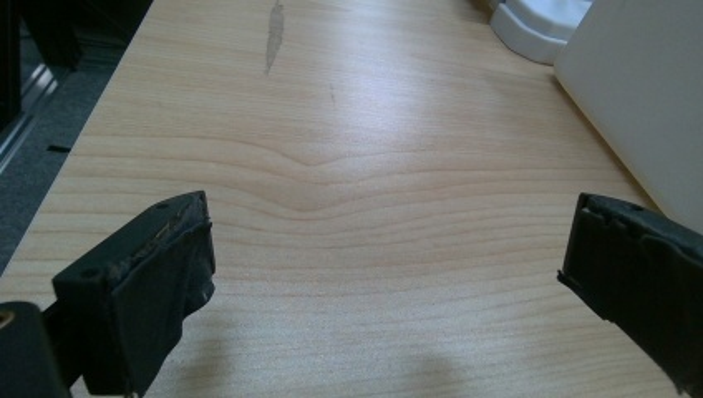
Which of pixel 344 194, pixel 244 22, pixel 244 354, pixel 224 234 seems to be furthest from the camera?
pixel 244 22

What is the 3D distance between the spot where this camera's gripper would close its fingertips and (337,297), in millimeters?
32

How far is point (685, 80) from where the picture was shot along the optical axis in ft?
0.576

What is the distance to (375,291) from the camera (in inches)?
5.05

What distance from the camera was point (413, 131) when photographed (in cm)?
19.1

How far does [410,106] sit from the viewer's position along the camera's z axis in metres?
0.206

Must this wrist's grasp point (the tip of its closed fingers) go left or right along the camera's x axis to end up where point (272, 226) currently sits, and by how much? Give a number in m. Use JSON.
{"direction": "left", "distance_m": 0.040}

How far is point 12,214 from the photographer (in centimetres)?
78.3

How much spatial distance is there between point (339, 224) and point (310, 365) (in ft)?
0.176

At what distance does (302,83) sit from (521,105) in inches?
5.57

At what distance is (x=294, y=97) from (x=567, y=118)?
0.584ft

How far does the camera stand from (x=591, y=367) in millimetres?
127

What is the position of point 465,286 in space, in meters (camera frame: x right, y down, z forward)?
(0.043, 0.033, 0.137)

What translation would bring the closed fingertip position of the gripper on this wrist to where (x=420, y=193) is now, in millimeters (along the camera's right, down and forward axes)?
(21, -10, 50)

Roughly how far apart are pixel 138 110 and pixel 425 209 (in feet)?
0.444

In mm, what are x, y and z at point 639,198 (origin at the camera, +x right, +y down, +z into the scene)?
(158, -1, 196)

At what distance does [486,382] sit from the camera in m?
0.116

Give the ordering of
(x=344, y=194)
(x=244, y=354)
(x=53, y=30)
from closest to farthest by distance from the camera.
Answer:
(x=244, y=354) → (x=344, y=194) → (x=53, y=30)

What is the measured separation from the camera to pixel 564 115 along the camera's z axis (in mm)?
237

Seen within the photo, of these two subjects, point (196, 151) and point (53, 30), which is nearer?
point (196, 151)

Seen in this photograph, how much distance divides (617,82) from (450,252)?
161 mm

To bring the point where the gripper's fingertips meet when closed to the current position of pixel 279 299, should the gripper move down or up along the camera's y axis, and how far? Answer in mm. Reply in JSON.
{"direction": "down", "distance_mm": 26}

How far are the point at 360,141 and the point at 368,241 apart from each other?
5.8cm

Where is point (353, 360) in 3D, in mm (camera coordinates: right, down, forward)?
(1, 50, 112)

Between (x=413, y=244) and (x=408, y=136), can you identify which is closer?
(x=413, y=244)

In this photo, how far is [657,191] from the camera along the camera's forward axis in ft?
0.615
